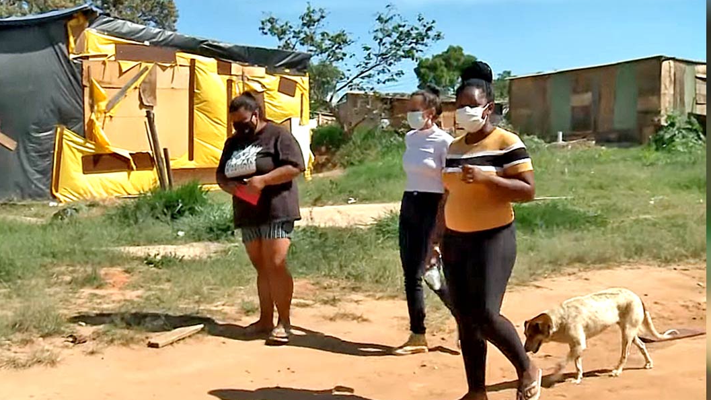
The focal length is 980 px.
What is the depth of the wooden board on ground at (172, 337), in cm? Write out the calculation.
Opposite edges: (146, 345), (204, 326)
Actual size ≈ 36.7 cm
Size in the image = sqrt((204 - 146)^2 + (345 - 326)^2) = 61 px
Depth = focal length * actual size / size in the image = 980 * 36.7 / 61 = 589.6 cm
